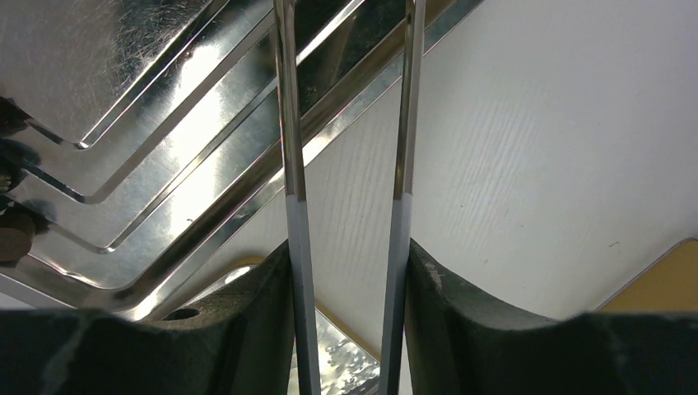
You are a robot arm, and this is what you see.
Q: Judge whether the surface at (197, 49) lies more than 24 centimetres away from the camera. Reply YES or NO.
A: NO
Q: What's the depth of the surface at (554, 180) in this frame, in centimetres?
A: 26.0 centimetres
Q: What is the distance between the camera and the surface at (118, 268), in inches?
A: 8.3 inches
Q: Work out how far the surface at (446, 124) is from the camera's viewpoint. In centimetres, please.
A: 22.3 centimetres
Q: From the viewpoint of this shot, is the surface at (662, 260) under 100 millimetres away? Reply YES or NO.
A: NO
